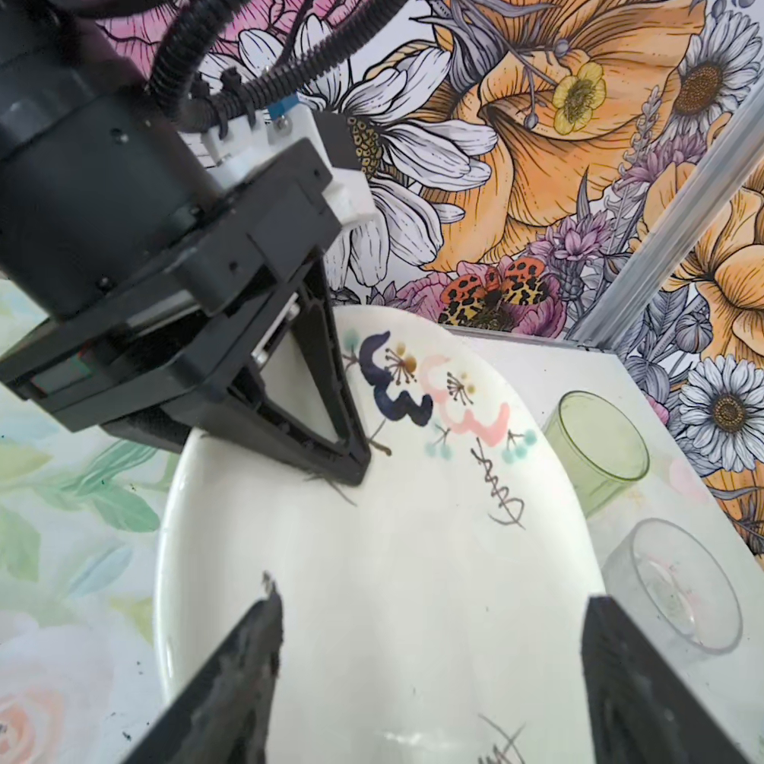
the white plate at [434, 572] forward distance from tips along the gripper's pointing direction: 7.8 centimeters
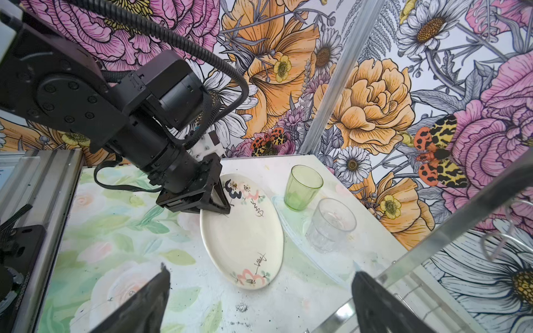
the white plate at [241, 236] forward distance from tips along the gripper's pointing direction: 20.1 centimeters
